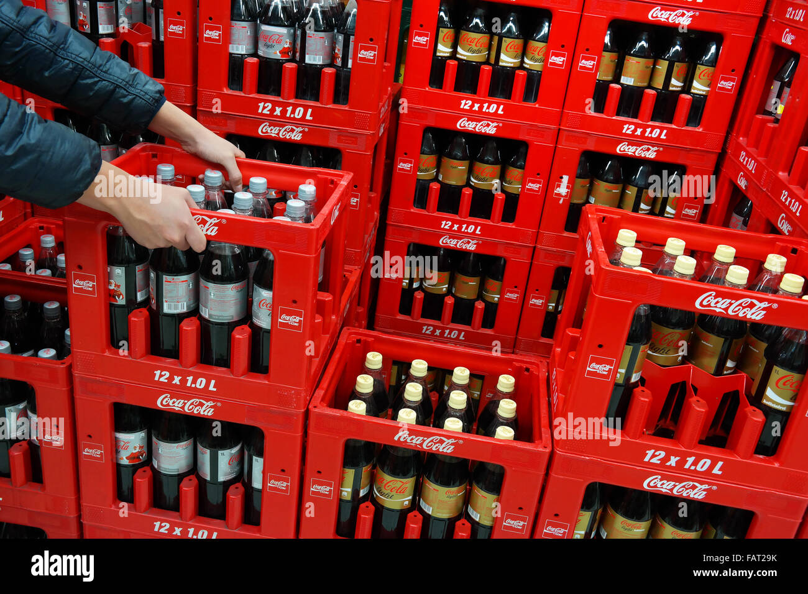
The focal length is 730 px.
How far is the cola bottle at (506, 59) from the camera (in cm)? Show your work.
Opposite edges: (514, 9), (501, 98)
Actual size: about 37.4 cm
Apparent size = sqrt((514 - 501)^2 + (98 - 9)^2) = 90 px
Depth = focal length * actual size / apparent size = 730 * 37.4 / 90 = 303.4 cm
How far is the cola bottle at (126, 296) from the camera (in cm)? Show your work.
Opposite edges: (123, 228), (123, 351)
Actual size: about 32.8 cm
Apparent size = 351 - 228 = 123 px
Depth = focal length * actual size / apparent size = 730 * 32.8 / 123 = 194.7 cm
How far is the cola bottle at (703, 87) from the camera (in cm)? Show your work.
Opposite edges: (711, 38), (689, 126)
Actual size: about 36.0 cm
Apparent size = sqrt((711 - 689)^2 + (126 - 38)^2) = 91 px
Depth = focal length * actual size / apparent size = 730 * 36.0 / 91 = 288.8 cm
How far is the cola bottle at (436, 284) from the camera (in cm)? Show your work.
Opposite edges: (441, 248), (431, 319)
Actual size: about 34.2 cm
Apparent size = sqrt((441 - 431)^2 + (319 - 248)^2) = 72 px
Depth = focal length * actual size / apparent size = 730 * 34.2 / 72 = 346.8 cm
